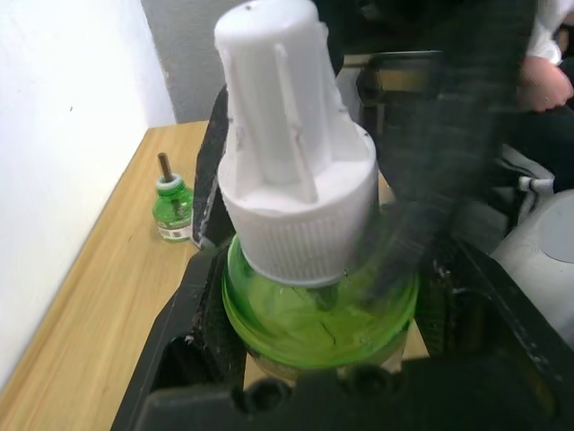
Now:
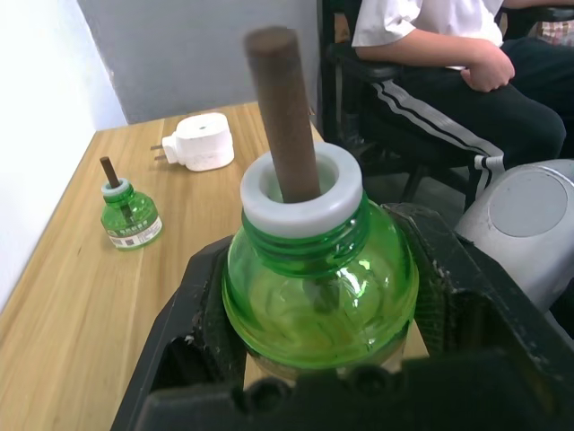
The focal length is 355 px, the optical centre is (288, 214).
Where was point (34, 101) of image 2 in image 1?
[100, 97]
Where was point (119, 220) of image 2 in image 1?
[169, 213]
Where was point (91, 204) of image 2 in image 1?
[142, 196]
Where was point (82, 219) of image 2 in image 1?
[133, 209]
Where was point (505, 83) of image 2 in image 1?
[561, 103]
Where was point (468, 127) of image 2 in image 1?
[516, 147]
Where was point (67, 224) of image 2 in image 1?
[120, 212]
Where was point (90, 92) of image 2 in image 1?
[146, 90]
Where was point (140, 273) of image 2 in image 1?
[184, 264]
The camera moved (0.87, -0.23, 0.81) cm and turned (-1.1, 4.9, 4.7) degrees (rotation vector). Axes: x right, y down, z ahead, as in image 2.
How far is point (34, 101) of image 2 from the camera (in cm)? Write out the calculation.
Match in image 1: (100, 97)
Lens distortion: too large to triangulate
Depth ≈ 34.8 cm
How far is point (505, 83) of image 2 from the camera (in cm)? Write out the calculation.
Match in image 1: (561, 103)
Lens distortion: small
Without the rotation = (561, 103) rotated by (1.1, -4.9, -4.7) degrees = (508, 82)
Shift in x = 508 - 505 = 3 px, too small to triangulate
Depth ≈ 73.0 cm
